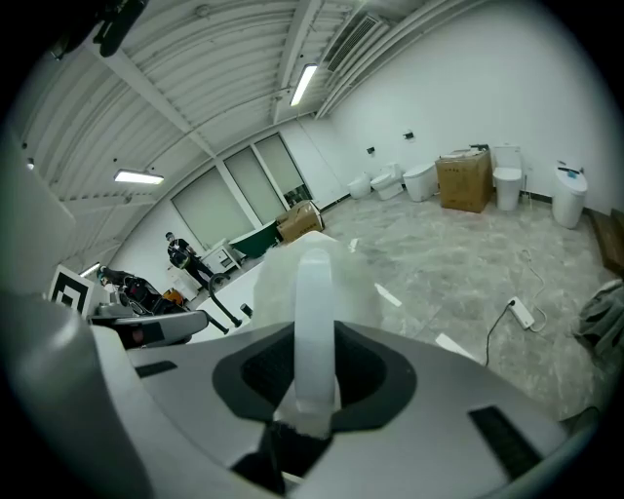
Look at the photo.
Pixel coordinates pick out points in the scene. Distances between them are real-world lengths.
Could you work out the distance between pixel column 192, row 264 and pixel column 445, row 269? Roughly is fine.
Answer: 446cm
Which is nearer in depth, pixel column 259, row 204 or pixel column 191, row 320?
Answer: pixel column 191, row 320
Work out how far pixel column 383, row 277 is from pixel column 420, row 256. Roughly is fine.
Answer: 42cm
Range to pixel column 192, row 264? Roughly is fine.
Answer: 292cm
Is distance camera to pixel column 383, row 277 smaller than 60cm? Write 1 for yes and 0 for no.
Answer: 0
